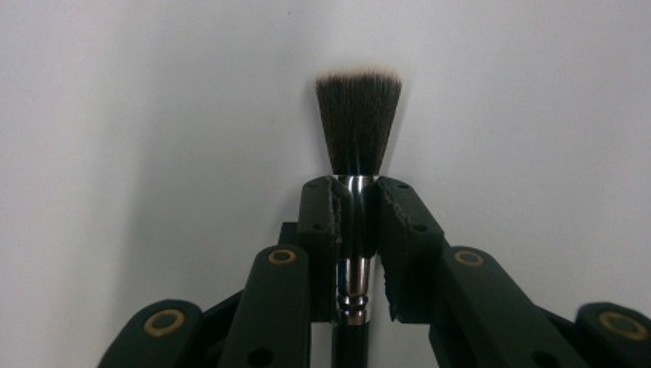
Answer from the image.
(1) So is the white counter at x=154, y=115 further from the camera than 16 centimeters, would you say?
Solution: No.
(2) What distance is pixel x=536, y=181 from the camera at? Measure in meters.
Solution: 0.107 meters.
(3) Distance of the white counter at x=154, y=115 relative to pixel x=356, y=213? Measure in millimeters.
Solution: 76 millimeters.
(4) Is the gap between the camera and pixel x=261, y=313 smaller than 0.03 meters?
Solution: No.
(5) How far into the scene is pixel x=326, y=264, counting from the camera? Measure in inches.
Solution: 2.9 inches.
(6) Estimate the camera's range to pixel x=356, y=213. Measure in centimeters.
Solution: 8.9 centimeters.
